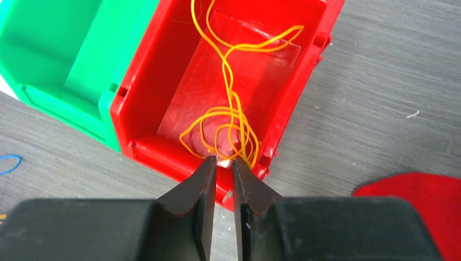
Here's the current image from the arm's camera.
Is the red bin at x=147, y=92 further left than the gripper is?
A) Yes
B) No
A)
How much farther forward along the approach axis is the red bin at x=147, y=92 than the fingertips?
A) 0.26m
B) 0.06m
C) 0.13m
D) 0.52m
B)
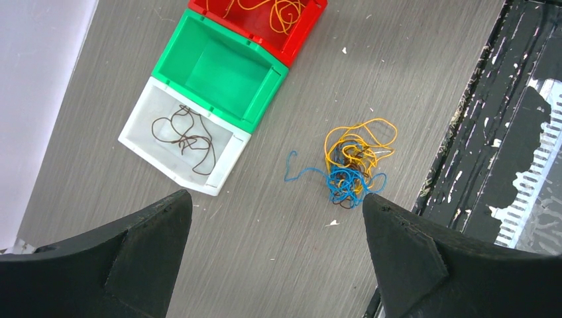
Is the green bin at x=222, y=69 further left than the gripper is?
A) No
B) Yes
B)
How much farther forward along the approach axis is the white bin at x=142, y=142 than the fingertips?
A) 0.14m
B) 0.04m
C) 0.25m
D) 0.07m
C)
